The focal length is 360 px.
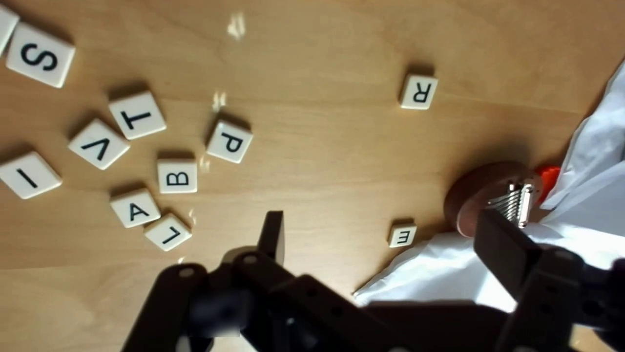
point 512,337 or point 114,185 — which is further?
point 114,185

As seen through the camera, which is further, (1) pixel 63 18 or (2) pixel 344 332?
(1) pixel 63 18

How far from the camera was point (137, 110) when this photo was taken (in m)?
0.160

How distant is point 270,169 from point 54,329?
0.164 metres

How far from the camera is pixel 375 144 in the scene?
212mm

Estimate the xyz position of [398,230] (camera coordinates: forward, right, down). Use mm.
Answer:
(252, 58, 36)

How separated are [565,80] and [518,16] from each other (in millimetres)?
66

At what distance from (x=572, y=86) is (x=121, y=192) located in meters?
0.279

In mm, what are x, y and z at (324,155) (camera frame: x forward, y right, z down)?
(205, 6, -14)

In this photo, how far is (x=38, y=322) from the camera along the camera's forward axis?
21.0 centimetres

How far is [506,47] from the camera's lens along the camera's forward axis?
0.666 feet

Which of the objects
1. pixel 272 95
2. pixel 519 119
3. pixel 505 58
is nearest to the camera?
pixel 272 95

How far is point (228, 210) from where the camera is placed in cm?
20.7

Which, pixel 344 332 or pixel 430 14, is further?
pixel 430 14

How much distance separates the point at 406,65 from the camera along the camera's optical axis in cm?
19.1

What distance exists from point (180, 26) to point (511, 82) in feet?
0.615

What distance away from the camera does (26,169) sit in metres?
0.158

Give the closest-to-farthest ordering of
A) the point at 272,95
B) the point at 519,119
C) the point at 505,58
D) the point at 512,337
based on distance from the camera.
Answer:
the point at 512,337
the point at 272,95
the point at 505,58
the point at 519,119

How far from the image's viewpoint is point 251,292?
105mm

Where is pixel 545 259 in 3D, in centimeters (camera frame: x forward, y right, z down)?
(11.3, 7.3, 2.5)

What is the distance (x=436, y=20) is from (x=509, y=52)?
55 millimetres

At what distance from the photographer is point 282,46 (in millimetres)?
167

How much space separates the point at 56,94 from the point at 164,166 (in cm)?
5.2
